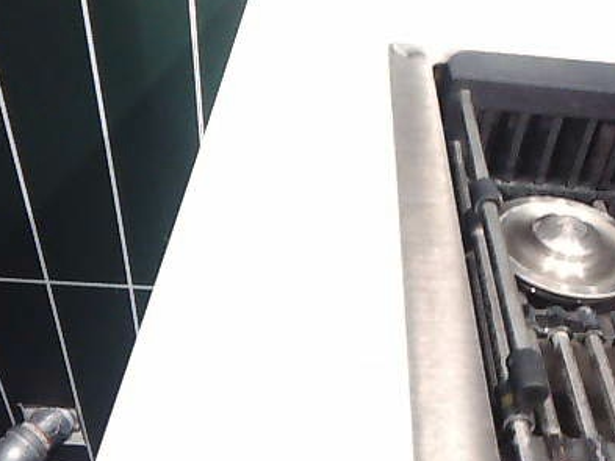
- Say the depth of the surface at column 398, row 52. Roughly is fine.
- approximately 41 centimeters
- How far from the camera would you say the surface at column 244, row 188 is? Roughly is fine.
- approximately 29 centimeters
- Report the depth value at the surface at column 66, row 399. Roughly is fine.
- approximately 80 centimeters
